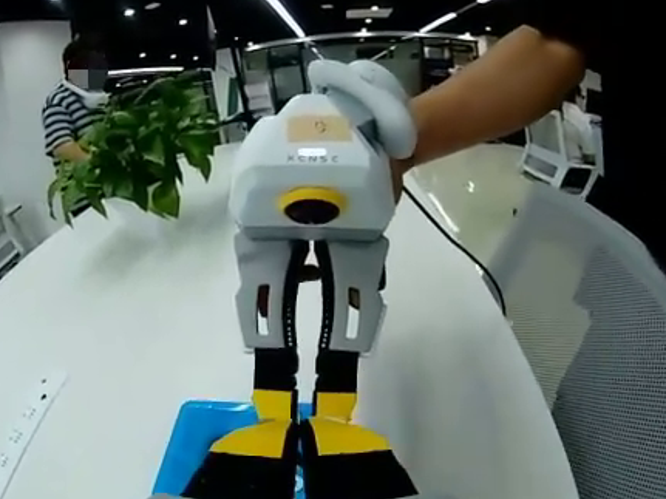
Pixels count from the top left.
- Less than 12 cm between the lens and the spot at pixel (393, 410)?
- No.
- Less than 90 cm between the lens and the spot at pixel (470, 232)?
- No.
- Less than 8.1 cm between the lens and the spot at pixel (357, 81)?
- No.
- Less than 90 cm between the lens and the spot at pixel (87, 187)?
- Yes.
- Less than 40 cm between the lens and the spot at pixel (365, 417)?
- Yes.
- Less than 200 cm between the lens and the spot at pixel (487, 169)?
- No.
